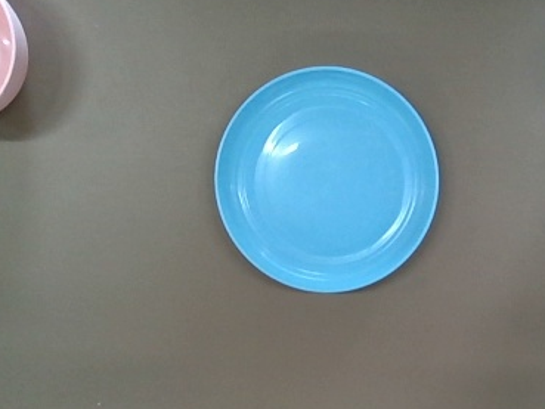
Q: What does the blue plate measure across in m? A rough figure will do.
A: 0.20 metres
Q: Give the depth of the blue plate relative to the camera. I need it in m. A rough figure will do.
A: 0.53 metres
